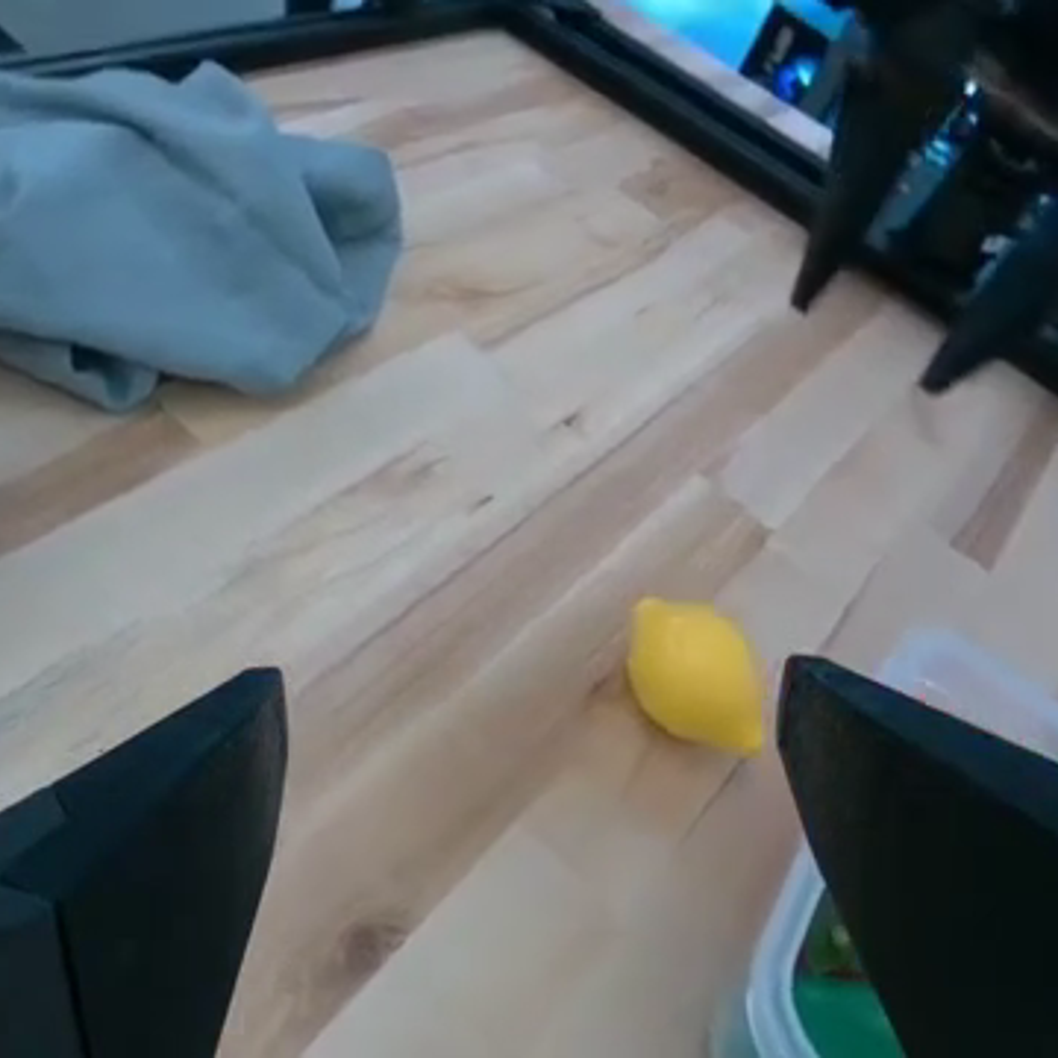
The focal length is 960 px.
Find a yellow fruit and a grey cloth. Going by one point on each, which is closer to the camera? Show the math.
Yellow fruit: pixel (697, 686), depth: about 31.8 cm
Grey cloth: pixel (133, 239), depth: about 35.2 cm
Compare the depths: 31.8 < 35.2
Closer to the camera: yellow fruit
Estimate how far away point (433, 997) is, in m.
0.262
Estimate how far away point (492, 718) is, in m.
0.325
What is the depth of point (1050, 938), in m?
0.064
